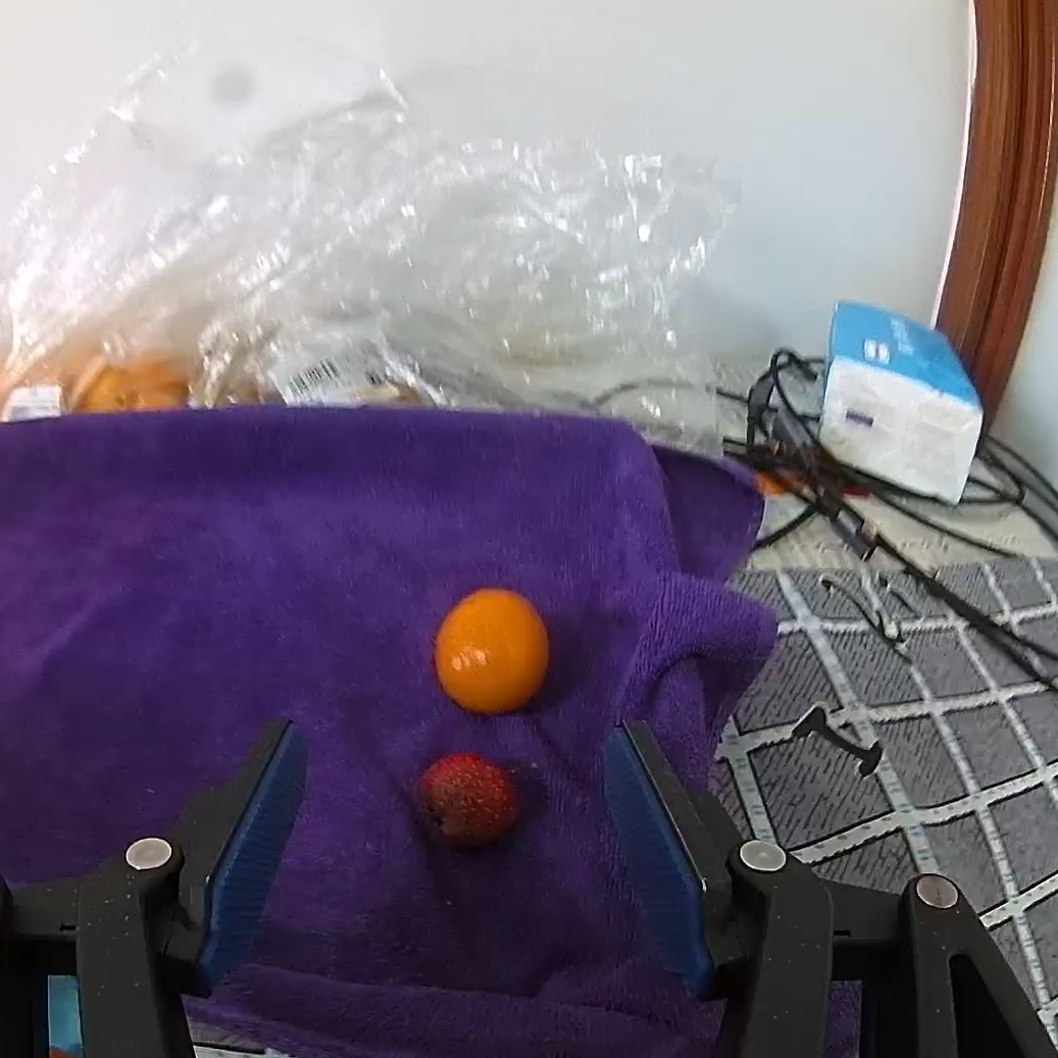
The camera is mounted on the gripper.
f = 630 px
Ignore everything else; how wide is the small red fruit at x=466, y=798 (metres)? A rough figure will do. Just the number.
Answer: 0.02
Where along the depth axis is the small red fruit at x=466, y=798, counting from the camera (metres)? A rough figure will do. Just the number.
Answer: 0.14
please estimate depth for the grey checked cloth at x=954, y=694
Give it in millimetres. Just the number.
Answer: 170
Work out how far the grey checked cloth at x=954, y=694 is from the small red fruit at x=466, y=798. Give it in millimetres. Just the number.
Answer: 180
